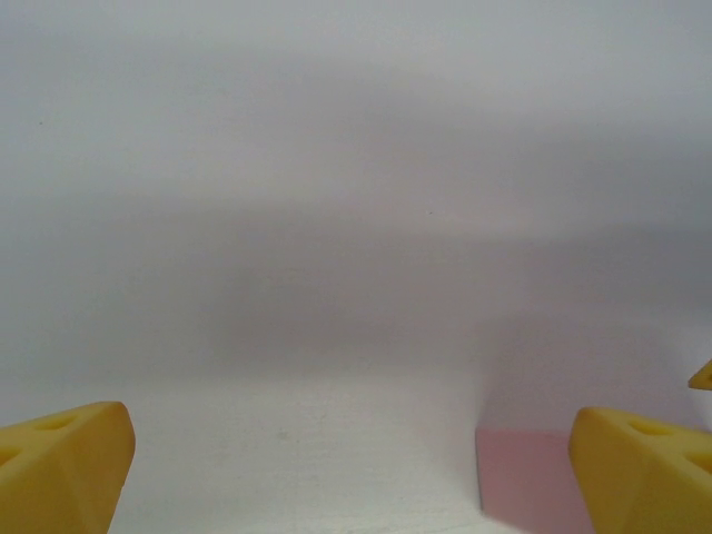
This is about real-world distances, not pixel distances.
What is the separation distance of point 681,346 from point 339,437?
8.85 inches

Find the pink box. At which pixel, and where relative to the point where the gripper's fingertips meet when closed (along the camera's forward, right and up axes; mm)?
(524,484), offset (136, 89, -81)

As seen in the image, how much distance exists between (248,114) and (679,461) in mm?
243

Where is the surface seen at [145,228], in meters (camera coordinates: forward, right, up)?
(0.220, -0.105, 0.020)

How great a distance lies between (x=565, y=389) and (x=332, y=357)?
5.39 inches

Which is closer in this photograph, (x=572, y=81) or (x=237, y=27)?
(x=237, y=27)

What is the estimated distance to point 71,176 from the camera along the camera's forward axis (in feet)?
0.718

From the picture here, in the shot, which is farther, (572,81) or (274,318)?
(572,81)

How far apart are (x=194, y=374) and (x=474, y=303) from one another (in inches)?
6.08

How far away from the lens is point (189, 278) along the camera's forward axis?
0.719 ft

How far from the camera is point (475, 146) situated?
0.278 meters

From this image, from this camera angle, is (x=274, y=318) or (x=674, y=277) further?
(x=674, y=277)

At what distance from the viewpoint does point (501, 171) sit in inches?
10.90

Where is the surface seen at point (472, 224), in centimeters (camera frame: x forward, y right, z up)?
(26.3, 7.2, 2.6)

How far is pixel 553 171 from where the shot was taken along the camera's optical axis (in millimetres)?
286

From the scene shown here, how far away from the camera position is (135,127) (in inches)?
9.14

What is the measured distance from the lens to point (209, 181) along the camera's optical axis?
0.767ft

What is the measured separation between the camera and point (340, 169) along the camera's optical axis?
0.829 feet
